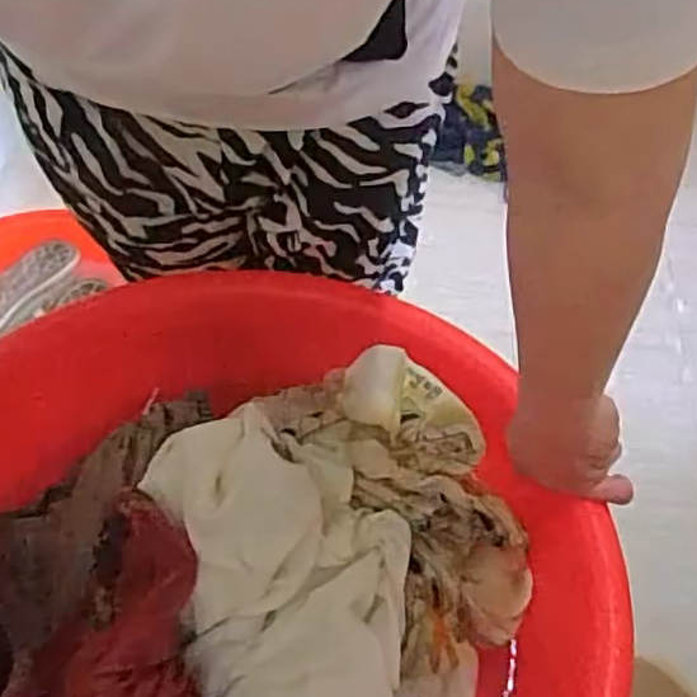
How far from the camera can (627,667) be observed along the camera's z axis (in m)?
0.496

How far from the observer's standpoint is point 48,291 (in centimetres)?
130.6

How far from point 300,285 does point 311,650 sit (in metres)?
0.326

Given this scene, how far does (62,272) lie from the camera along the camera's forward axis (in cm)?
131.6

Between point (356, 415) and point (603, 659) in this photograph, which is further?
point (356, 415)

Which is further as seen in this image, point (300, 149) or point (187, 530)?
point (300, 149)

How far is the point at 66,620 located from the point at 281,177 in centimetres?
37.2

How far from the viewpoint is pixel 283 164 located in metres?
0.631

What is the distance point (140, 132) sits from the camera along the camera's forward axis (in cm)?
60.5

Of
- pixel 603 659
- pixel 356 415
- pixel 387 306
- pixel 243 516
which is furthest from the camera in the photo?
pixel 387 306

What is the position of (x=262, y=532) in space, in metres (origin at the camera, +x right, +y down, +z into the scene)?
(-0.059, 0.126, 0.544)

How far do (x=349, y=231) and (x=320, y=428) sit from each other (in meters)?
0.176

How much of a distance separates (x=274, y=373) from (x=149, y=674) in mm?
283

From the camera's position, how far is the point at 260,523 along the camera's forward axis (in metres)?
0.547

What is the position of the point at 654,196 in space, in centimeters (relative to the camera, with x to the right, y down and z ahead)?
(12.5, -6.2, 32.1)

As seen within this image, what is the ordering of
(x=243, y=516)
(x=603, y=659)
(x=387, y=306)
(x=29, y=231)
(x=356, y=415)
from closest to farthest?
(x=603, y=659) → (x=243, y=516) → (x=356, y=415) → (x=387, y=306) → (x=29, y=231)

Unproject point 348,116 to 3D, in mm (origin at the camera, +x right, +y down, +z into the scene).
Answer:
(0, -172, 595)

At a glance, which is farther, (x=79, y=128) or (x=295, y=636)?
(x=79, y=128)

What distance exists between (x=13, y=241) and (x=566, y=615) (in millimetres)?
1095

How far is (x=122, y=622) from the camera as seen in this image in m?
0.533

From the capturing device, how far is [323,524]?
0.565 meters

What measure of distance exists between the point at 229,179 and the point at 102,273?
2.521 ft

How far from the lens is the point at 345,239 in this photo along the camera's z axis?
70.0 cm
